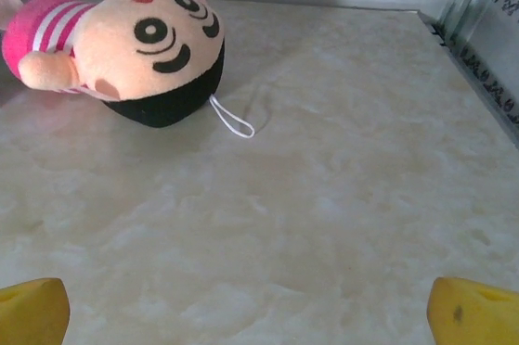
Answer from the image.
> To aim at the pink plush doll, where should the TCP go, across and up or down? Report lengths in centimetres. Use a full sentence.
To line the gripper up with the pink plush doll, it should move 7.1 cm to the left and 3.2 cm up.
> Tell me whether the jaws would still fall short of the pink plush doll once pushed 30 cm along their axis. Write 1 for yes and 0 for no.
0
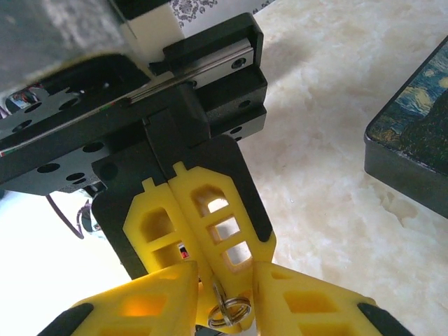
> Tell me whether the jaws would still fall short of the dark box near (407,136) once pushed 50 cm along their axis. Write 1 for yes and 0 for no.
0
